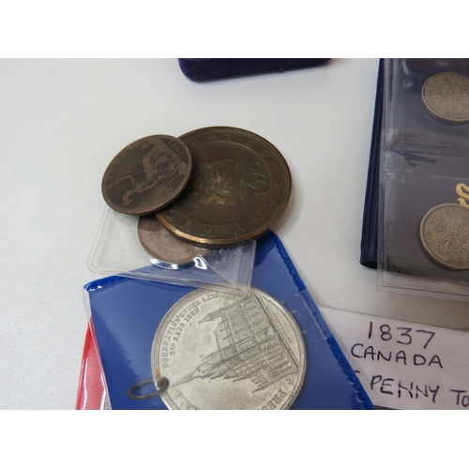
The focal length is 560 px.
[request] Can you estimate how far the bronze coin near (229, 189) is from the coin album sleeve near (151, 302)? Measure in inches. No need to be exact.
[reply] 2
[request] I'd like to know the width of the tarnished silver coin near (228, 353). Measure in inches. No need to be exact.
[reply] 2
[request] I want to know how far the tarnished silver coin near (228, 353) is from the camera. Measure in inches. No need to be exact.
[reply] 7
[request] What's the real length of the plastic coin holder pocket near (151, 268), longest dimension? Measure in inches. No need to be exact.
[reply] 2
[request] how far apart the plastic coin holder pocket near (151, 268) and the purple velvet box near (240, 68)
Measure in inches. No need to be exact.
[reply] 4
